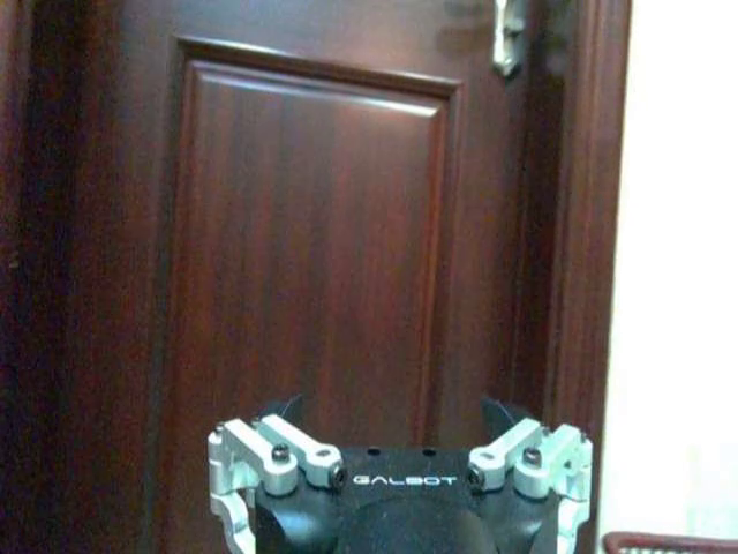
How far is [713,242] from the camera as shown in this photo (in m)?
0.554

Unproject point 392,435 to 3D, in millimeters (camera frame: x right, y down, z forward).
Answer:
(29, 192, 621)

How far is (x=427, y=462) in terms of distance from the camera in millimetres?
167

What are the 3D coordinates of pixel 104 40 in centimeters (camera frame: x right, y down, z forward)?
(-41.8, -27.7, 57.3)

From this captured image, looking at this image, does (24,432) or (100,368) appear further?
(100,368)

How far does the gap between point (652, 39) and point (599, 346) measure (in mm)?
351

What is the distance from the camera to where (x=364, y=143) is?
0.617 m

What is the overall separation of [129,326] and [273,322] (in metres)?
0.220

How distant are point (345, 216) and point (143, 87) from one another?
349 mm

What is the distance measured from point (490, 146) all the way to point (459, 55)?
0.125 m

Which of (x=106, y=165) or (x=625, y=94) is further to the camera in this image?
(x=106, y=165)

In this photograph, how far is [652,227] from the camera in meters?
0.551

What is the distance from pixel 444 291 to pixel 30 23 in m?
0.630

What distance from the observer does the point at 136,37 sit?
0.581 metres

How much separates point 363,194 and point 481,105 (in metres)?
0.229

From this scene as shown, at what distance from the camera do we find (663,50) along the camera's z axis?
0.552 meters

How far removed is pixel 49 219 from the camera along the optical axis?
0.514 metres

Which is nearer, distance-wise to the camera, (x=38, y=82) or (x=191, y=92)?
(x=38, y=82)

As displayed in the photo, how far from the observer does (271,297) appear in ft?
1.979

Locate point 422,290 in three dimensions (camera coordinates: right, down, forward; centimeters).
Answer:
(7.9, 1.2, 62.6)

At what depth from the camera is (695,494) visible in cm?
54.9
